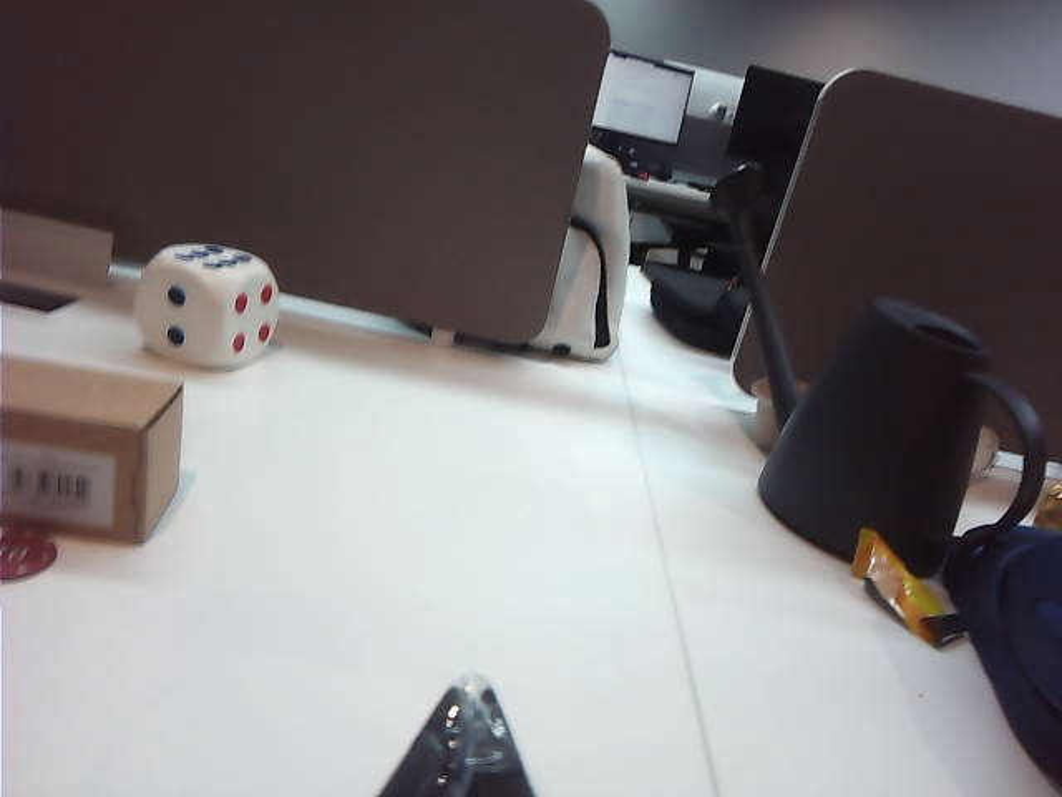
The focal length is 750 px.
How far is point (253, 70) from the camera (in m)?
0.679
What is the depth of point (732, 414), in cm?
79.6
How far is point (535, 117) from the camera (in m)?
0.689
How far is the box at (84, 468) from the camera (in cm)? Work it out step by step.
True span ≈ 8.9 cm
Edges: (75, 534), (98, 369)
Span in the image = √((98 − 75)² + (534 − 369)²) = 167 px
Depth = focal length × true span / span in the image = 750 × 8.9 / 167 = 40.0 cm
